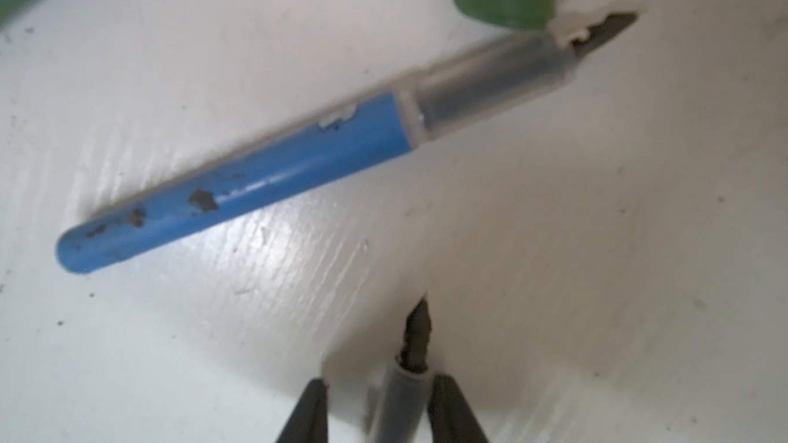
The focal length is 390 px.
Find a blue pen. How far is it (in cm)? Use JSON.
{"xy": [442, 97], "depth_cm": 7.1}
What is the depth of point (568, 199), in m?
0.081
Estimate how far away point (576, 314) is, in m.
0.088
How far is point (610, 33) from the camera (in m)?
0.070
